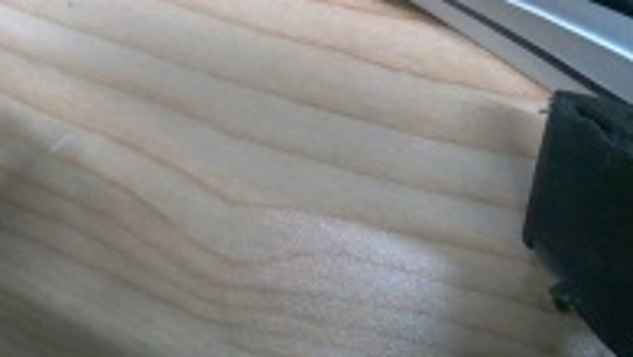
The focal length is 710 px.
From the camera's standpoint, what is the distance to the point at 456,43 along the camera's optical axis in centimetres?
12.3

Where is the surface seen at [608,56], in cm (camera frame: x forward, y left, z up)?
(10.2, -3.9, 1.7)

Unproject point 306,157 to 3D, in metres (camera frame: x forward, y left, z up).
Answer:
(0.113, 0.002, 0.003)

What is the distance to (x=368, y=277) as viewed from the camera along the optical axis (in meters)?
0.11

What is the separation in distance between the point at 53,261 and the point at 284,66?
0.159 feet

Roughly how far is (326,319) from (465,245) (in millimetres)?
24

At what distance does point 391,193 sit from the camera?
114 mm

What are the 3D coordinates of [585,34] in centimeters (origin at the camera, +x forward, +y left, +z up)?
(10.1, -3.6, 2.0)

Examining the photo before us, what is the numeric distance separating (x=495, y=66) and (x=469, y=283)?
0.04 meters

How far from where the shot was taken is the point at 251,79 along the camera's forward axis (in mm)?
116

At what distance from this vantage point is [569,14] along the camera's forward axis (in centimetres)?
9.9

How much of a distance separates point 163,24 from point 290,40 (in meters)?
0.02

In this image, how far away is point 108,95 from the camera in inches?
4.38

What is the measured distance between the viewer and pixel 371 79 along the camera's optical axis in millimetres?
119

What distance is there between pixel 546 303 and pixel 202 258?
0.05 meters

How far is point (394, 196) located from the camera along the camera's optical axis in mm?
114

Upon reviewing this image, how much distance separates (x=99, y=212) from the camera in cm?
10.7
